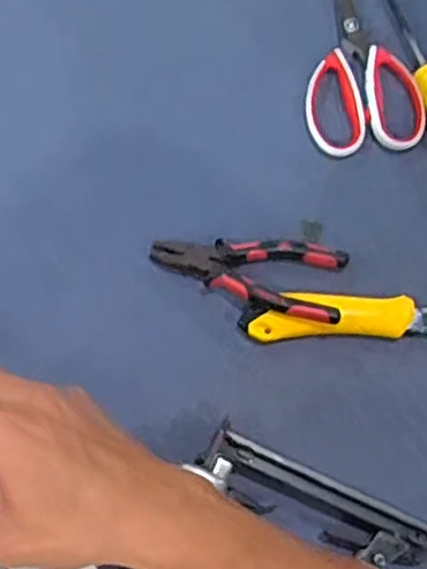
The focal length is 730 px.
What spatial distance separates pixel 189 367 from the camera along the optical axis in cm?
58.4

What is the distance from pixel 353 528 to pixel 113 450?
0.284 meters

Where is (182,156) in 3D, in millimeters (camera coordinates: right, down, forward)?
(-26, -108, 627)

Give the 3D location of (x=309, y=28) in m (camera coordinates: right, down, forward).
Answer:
(0.084, -0.225, 0.656)

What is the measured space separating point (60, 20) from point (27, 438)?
1.510 ft

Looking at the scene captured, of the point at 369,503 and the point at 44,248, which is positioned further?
the point at 44,248

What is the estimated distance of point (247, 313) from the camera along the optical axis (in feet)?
1.915

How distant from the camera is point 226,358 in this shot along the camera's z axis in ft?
1.907

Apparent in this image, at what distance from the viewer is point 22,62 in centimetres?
64.8

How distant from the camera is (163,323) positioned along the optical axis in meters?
0.594

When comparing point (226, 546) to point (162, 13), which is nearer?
point (226, 546)

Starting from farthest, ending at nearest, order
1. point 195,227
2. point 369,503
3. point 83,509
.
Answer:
point 195,227 → point 369,503 → point 83,509

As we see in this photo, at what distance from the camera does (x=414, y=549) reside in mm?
540

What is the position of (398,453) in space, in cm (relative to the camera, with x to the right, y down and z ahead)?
(14.6, 13.3, 57.4)

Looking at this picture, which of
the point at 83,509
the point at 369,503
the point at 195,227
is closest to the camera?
the point at 83,509

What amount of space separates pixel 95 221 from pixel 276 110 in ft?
0.595

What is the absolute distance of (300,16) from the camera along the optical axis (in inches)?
26.01

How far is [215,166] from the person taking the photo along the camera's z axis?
625 millimetres

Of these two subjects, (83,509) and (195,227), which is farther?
(195,227)

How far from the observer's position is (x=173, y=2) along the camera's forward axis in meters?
0.666

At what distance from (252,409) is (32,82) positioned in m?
0.339

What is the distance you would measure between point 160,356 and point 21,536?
0.925 feet

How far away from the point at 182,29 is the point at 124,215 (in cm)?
18.0
